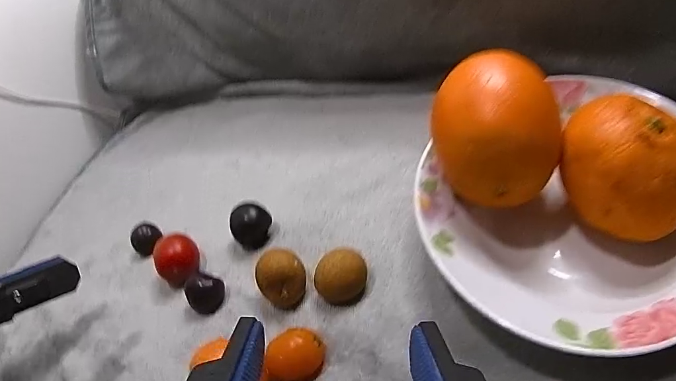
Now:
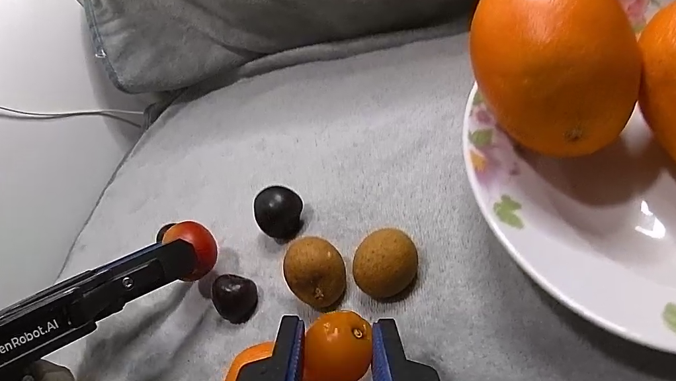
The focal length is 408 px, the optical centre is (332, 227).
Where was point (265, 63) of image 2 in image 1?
[244, 90]
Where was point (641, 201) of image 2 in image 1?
[551, 246]
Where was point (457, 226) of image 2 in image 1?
[401, 253]
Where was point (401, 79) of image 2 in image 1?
[367, 126]
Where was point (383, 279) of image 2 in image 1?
[339, 286]
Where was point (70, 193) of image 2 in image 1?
[40, 179]
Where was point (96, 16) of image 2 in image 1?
[94, 14]
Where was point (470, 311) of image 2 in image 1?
[406, 317]
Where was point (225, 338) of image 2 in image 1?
[193, 327]
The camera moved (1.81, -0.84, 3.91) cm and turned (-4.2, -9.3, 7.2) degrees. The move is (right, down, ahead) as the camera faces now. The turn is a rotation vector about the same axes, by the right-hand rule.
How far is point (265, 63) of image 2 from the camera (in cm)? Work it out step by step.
Match in image 1: (244, 90)
Lens distortion: too large to triangulate
Depth by eye ≈ 36.4 cm
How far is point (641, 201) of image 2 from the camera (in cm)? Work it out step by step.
Match in image 1: (551, 246)
Lens distortion: too large to triangulate
Depth by eye ≈ 12.1 cm
